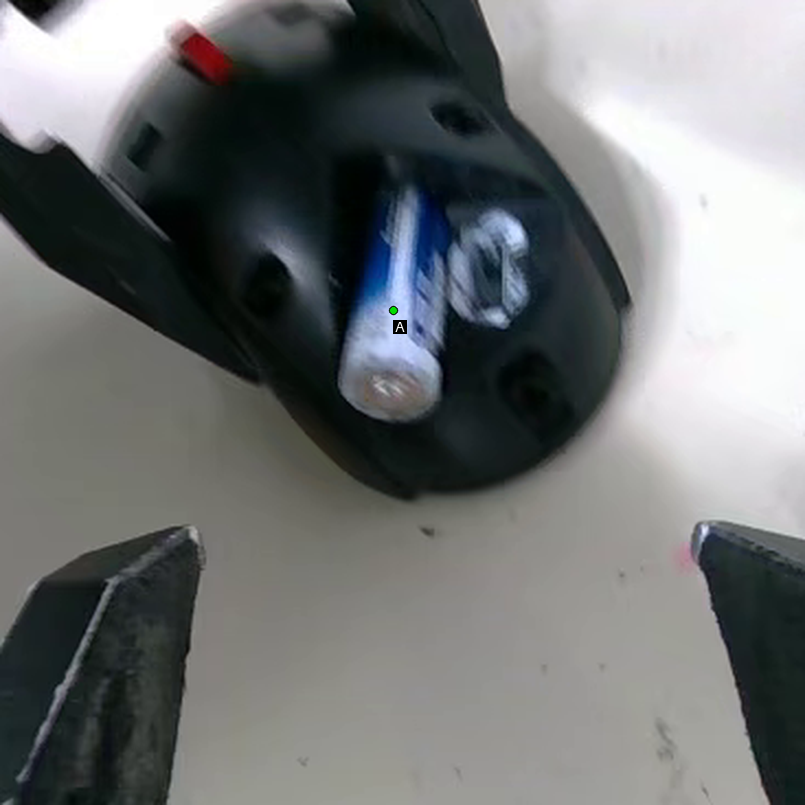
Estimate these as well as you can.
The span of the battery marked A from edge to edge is 0.014 m.
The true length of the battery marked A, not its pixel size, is 0.037 m.
